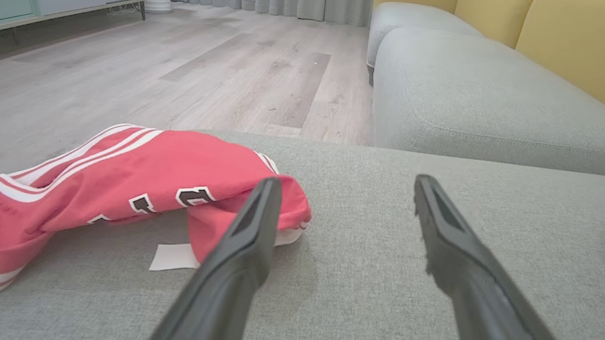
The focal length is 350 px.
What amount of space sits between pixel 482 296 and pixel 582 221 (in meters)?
0.346

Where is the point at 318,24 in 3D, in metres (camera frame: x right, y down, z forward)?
(0.158, -1.418, 3.314)

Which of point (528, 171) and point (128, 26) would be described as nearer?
point (528, 171)

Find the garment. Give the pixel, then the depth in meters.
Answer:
[119,185], 0.256 meters

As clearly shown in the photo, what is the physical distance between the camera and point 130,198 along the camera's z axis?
0.245m

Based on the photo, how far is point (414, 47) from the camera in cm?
109.0

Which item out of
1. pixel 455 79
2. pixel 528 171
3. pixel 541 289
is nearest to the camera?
pixel 541 289

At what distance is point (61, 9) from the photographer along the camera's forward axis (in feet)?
6.484

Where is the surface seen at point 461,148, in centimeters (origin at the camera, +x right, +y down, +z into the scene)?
(29.5, -4.0, 60.8)

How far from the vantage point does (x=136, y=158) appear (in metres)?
0.277

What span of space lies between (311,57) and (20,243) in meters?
2.149

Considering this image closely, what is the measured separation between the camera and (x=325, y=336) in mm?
215

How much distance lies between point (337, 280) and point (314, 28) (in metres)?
3.164

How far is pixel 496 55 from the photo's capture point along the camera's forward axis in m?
1.074

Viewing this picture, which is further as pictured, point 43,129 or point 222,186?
point 43,129

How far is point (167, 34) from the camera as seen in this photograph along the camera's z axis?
2.421 meters

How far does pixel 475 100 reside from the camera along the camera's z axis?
67.3cm

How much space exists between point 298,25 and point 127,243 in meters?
3.184
